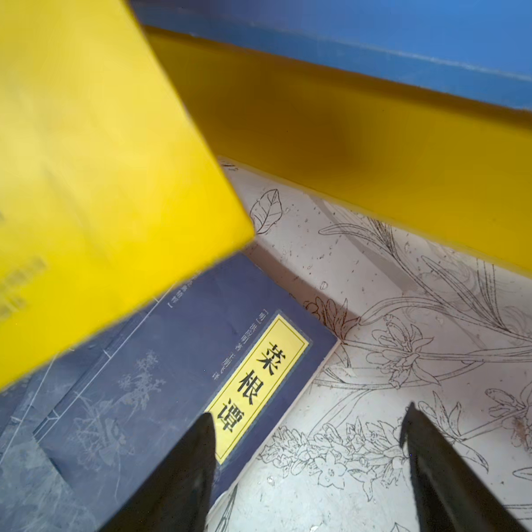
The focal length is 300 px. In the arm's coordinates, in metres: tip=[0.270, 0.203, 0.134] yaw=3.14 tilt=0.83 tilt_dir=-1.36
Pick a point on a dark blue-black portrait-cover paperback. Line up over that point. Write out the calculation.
Dark blue-black portrait-cover paperback: at (226, 348)
Spot straight below the gripper: (345, 398)
Gap right in the image ≈ -0.079 m
Gap up in the image ≈ 0.031 m
Image right, in the arm's axes = (cos(yaw), sin(yaw)) = (cos(3.14), sin(3.14)) = (-1.000, 0.002)
Image up, in the arm's axes = (-sin(yaw), cos(yaw)) = (-0.002, -1.000)
Move = gap right · image right + gap up · image up = -0.079 · (-1.000, 0.002) + 0.031 · (-0.002, -1.000) = (0.079, -0.031) m
Goal = tip + move = (0.270, 0.203) + (0.079, -0.031) = (0.349, 0.172) m
Distance to move = √(0.079² + (-0.031)²) = 0.085 m
Already lined up (within 0.02 m)? 0.085 ≥ 0.02, so no
